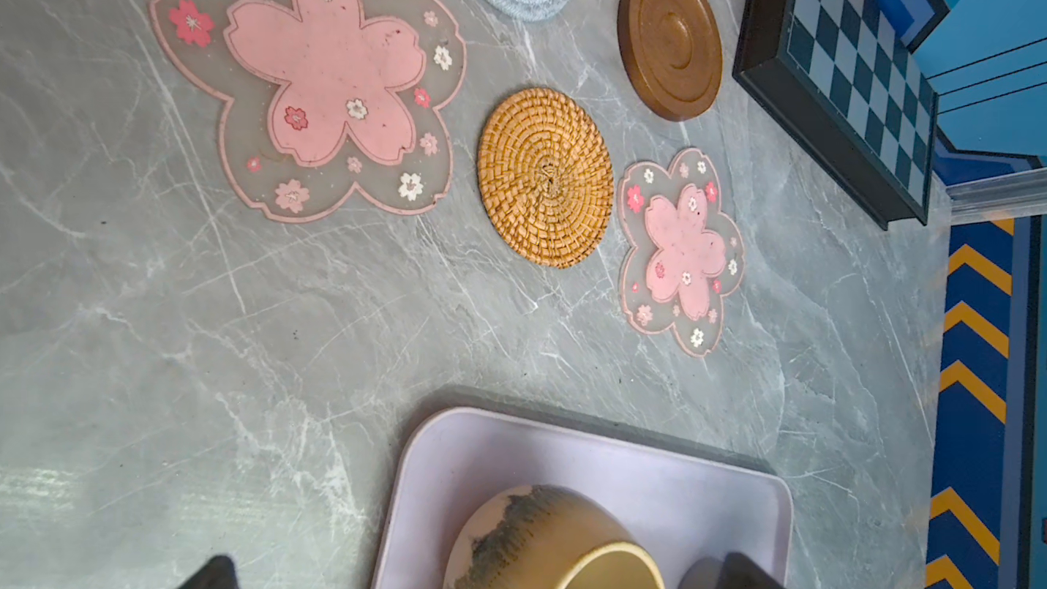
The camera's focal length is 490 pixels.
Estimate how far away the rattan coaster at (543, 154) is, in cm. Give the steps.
Real size: about 10.7 cm
Edges: (545, 88), (545, 265)
Size in pixels = 265 - 88 = 177 px
Distance from the camera = focal length * real size / size in pixels = 490 * 10.7 / 177 = 29.6 cm
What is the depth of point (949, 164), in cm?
68.9
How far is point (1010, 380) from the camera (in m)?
0.650
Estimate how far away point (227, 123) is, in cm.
22.6
